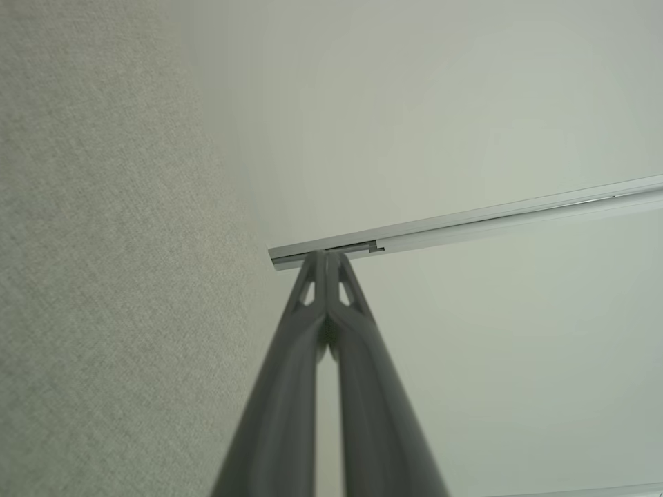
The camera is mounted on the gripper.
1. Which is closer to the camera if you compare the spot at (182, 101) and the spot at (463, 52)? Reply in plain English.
Comparing the spot at (182, 101) and the spot at (463, 52), the smaller distance from the camera belongs to the spot at (182, 101).
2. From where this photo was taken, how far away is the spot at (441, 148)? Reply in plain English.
From the lens, the spot at (441, 148) is about 64.0 cm away.
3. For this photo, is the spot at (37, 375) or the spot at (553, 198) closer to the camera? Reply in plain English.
In this photo, of the spot at (37, 375) and the spot at (553, 198), the one closer to the camera is the spot at (37, 375).
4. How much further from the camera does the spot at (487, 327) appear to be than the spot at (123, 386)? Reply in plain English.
The depth of the spot at (487, 327) exceeds that of the spot at (123, 386) by 64.5 cm.
